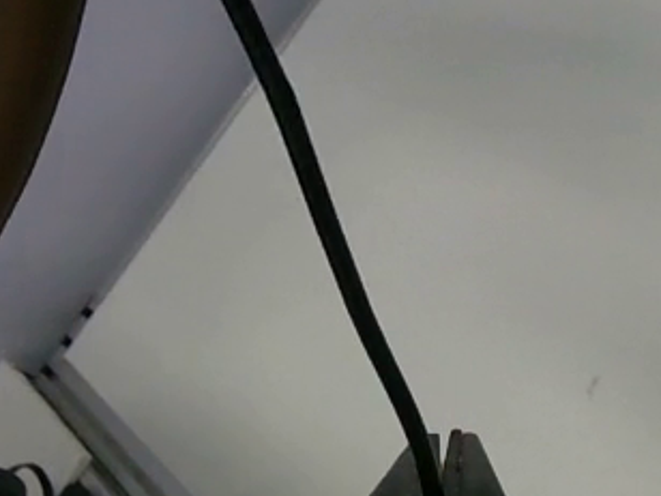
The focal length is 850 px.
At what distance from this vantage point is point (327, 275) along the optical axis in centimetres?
56.7

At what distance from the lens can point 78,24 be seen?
0.21 m

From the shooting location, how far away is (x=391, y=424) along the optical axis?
47.0 centimetres

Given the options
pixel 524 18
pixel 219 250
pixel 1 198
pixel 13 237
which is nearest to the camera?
pixel 1 198

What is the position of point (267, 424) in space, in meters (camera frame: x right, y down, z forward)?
(-0.039, 0.110, 0.533)

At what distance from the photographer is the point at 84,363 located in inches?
27.29

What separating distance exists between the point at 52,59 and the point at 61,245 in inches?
22.97

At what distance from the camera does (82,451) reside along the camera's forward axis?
62.8 cm

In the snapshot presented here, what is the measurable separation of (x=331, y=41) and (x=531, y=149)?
0.820 ft

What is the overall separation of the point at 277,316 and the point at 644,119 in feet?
0.87

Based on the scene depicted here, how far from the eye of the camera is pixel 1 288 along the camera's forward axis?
0.75 meters

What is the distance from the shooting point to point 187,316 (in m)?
0.64

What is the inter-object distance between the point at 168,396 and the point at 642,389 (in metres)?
0.34

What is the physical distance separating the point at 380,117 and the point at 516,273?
7.62 inches

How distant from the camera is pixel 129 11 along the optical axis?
2.437ft

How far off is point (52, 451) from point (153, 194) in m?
0.25

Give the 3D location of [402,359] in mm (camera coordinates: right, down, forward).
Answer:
(42, 65, 490)

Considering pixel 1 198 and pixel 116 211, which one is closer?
pixel 1 198

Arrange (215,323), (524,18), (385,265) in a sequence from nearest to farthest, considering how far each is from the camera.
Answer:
(385,265) → (524,18) → (215,323)

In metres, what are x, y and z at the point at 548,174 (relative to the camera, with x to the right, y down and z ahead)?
(0.127, -0.043, 0.491)

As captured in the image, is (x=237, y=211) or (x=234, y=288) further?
(x=237, y=211)

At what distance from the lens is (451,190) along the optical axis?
0.54 m

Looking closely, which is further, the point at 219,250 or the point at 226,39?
the point at 226,39
